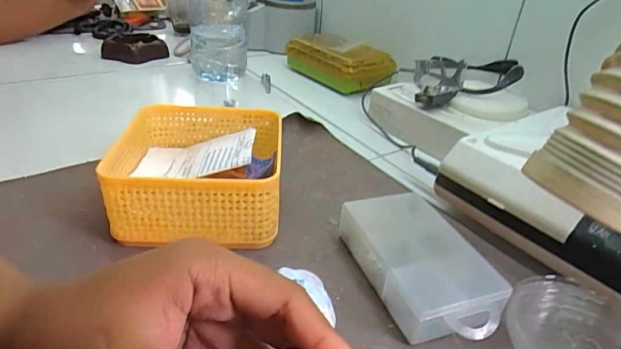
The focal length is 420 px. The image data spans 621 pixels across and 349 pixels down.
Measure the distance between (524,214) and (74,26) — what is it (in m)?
0.863

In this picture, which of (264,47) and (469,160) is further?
(264,47)

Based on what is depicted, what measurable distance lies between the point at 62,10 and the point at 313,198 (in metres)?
0.627

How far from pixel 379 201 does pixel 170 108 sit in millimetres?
213

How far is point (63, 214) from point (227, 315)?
0.824 feet

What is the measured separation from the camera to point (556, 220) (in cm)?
31.0

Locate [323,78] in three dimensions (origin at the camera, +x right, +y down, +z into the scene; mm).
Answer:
(20, -149, 660)

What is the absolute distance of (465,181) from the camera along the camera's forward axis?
364 mm

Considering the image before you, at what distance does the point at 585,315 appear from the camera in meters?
0.274

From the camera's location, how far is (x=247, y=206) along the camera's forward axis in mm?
311

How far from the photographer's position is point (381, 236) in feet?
1.024

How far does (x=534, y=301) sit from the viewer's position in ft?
0.933

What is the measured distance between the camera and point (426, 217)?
325mm

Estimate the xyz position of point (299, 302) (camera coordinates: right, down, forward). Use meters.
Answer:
(-0.004, 0.052, 0.170)

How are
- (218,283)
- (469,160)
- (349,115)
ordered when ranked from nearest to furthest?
(218,283), (469,160), (349,115)

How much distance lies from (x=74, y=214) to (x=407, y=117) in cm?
36.5

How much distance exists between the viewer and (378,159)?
0.482 meters

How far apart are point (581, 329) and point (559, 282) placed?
0.033 metres

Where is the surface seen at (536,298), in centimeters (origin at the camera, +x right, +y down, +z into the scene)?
(15.2, 8.4, 28.5)

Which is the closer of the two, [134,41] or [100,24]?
[134,41]

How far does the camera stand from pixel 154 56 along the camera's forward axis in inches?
27.96

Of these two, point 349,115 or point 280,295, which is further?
point 349,115

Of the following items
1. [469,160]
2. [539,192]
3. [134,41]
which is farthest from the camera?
[134,41]
